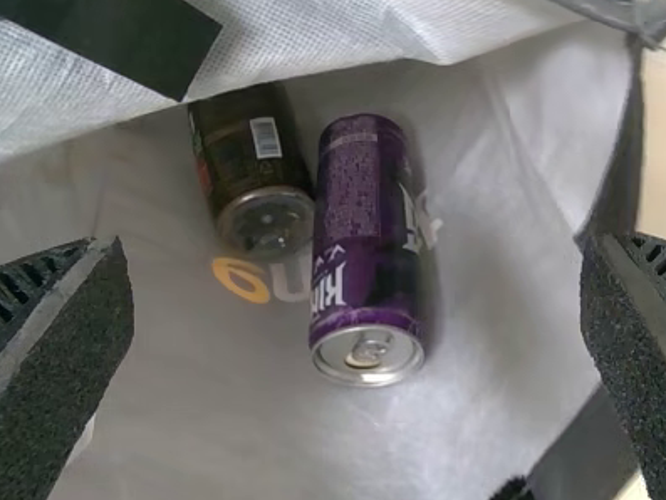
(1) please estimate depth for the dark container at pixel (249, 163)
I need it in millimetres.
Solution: 391 millimetres
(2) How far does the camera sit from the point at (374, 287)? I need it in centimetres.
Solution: 30.5 centimetres
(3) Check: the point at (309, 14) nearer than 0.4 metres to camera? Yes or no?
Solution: yes
